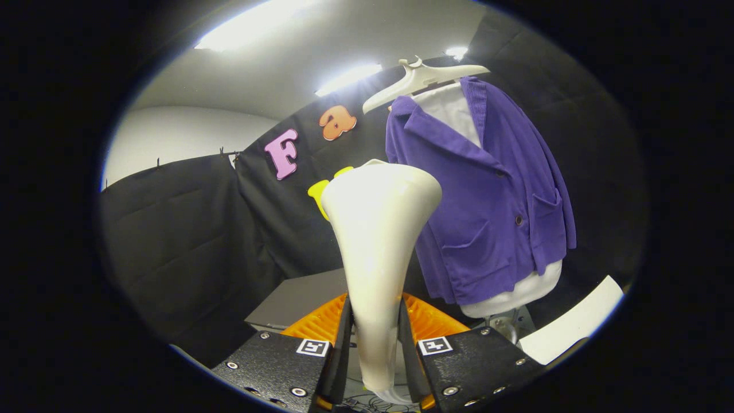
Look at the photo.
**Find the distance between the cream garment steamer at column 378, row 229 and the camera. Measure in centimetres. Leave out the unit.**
12.3

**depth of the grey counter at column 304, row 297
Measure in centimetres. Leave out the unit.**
47.8

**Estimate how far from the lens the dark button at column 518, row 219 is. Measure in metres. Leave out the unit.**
0.316

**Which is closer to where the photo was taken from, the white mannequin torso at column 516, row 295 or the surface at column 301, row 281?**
white mannequin torso at column 516, row 295

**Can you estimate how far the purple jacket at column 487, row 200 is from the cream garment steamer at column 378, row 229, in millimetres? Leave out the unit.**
335

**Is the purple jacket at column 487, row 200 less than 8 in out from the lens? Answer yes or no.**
no

